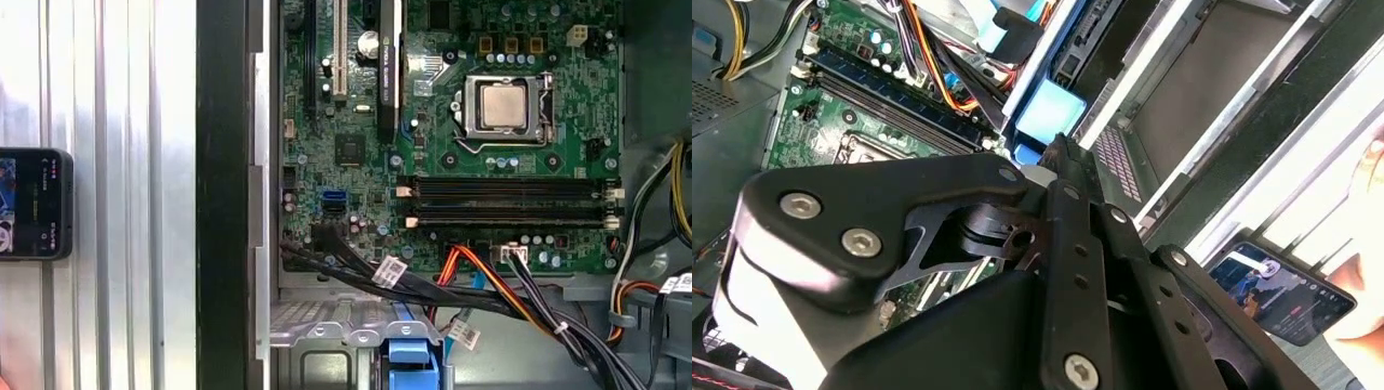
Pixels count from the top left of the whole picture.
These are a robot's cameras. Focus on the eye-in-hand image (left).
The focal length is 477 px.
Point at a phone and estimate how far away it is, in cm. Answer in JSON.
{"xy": [33, 203], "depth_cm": 33.2}
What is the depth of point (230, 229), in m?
0.179
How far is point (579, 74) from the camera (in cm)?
34.3
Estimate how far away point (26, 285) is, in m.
0.345
